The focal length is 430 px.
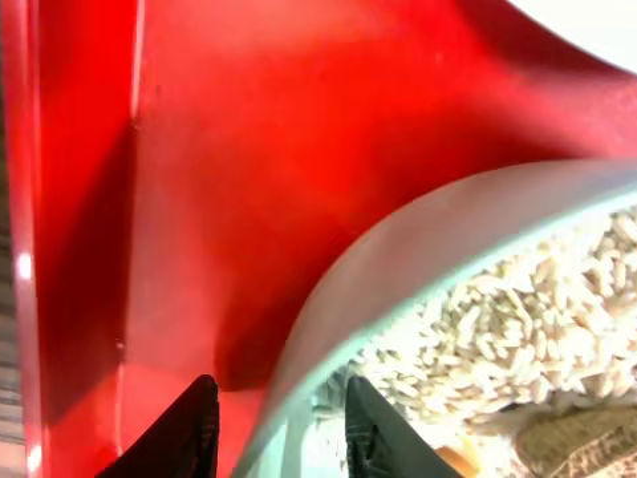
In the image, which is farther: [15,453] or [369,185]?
[15,453]

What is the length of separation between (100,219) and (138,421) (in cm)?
5.9

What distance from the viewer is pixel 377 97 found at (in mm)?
82

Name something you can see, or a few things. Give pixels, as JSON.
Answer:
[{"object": "pale bowl", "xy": [393, 266]}]

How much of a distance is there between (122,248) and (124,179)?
1.5 centimetres

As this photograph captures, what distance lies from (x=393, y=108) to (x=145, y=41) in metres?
0.047

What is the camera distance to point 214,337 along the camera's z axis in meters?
0.097

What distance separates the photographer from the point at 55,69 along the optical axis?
0.060 m

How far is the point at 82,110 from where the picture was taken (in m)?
0.066

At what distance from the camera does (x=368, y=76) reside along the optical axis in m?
0.080

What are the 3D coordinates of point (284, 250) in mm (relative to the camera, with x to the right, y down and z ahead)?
(-7, 2, 90)

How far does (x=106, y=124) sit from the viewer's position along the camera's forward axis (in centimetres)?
7.2

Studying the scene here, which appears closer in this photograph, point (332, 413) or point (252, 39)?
point (252, 39)

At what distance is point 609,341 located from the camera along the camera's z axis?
0.091m

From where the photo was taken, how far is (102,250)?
8.0 cm

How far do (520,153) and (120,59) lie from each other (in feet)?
0.251

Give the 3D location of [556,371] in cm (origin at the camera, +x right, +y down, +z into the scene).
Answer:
(5.0, 2.8, 9.4)
